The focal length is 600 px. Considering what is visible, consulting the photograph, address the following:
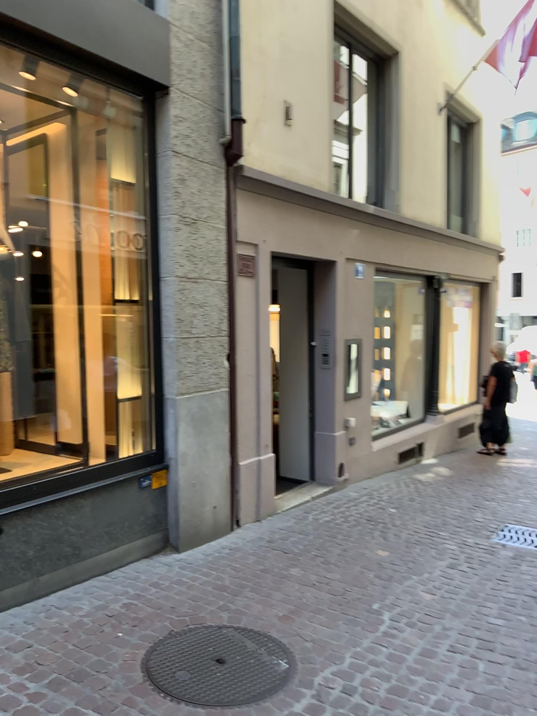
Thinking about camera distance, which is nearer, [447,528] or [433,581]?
[433,581]

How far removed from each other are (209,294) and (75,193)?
4.21ft

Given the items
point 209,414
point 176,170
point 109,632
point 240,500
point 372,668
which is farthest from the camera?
point 240,500

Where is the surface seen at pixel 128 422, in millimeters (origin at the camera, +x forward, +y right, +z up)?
(4293, -1009, -476)

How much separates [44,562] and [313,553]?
5.95 ft

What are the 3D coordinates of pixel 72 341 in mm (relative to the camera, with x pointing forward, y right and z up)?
(4547, -1493, 111)

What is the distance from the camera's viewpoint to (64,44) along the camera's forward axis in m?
3.49

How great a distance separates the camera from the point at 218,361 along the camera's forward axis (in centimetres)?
452

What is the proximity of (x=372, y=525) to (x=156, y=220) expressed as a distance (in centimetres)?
293

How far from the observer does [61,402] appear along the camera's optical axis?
4.61m

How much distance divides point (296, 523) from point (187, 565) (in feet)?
3.94

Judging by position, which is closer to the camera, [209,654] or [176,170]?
[209,654]

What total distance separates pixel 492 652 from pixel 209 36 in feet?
14.2

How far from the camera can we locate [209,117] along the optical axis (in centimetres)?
441

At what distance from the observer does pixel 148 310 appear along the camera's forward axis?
4.18 metres

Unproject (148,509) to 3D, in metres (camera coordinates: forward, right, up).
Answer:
(4.13, -0.84, -1.06)

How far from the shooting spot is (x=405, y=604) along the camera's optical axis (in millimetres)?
3514

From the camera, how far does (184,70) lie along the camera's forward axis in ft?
13.7

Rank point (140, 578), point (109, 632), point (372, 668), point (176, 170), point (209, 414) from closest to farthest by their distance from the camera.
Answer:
point (372, 668) → point (109, 632) → point (140, 578) → point (176, 170) → point (209, 414)

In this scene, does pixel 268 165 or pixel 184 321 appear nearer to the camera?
pixel 184 321

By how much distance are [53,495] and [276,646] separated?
1524 mm

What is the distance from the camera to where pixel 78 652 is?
2.84 metres

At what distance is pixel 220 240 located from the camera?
4.53 meters
